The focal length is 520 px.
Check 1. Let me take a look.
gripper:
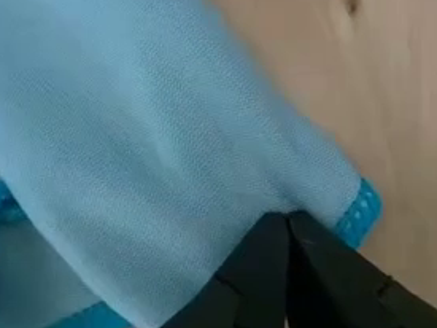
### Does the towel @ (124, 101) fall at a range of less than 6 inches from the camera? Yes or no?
Yes.

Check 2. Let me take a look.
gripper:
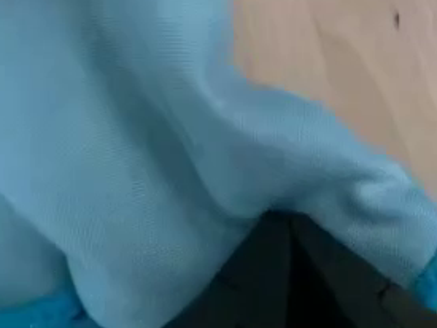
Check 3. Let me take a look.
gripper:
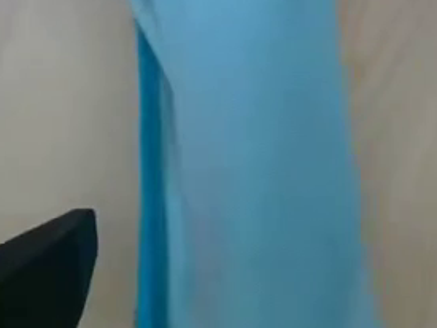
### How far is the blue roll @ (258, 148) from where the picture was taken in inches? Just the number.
6.0

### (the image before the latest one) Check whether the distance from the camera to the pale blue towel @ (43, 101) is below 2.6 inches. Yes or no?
No.

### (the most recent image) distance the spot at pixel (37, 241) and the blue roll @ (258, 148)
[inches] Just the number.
3.1

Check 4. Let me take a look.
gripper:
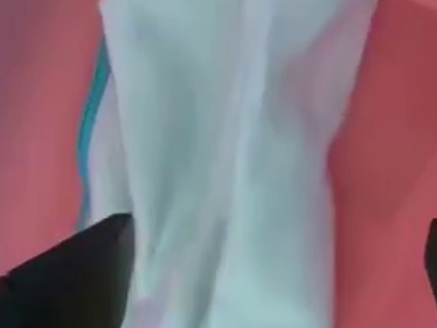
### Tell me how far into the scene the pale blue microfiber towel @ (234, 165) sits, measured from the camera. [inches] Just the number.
5.9

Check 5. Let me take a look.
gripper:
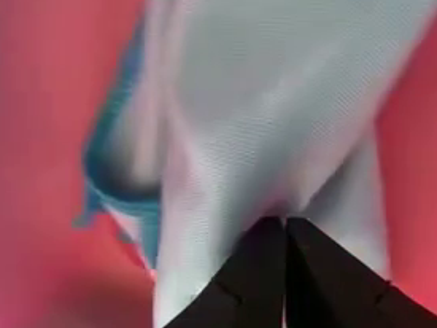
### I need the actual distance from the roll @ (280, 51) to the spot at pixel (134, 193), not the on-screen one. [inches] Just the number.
2.2

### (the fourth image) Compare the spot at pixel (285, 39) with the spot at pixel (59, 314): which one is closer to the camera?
spot at pixel (59, 314)

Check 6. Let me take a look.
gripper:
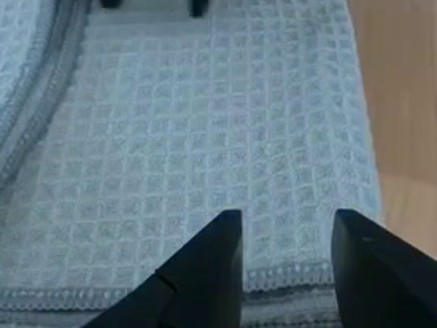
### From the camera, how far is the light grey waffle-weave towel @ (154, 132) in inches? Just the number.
7.1

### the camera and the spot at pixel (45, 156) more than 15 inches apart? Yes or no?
No.

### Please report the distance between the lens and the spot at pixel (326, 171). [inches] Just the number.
6.2

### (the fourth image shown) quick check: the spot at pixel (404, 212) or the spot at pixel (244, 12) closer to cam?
spot at pixel (244, 12)

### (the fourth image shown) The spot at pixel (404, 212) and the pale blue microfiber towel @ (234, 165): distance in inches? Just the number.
2.5

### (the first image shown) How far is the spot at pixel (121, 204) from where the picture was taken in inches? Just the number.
4.7

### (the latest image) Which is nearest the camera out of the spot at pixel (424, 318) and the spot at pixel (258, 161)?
spot at pixel (424, 318)

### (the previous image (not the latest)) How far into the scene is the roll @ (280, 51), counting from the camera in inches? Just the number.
4.3

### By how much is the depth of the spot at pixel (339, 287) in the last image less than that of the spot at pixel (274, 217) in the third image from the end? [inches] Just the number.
2.1

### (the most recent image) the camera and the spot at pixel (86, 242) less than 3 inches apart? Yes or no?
No.

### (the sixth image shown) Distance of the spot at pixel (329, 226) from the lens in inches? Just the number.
5.7

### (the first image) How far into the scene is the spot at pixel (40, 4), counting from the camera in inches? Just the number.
5.1

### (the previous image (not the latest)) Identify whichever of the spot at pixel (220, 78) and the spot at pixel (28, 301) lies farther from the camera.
spot at pixel (28, 301)

